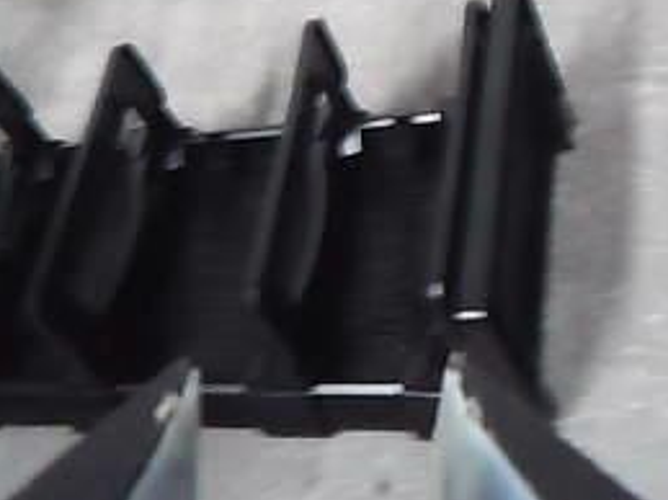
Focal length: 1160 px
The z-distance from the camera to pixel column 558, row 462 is 10.5 cm.
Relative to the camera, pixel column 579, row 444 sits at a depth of 34.6 cm.
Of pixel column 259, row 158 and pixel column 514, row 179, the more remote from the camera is pixel column 259, row 158.
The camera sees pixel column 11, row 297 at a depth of 43.5 cm.
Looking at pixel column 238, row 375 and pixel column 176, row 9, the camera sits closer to pixel column 238, row 375.
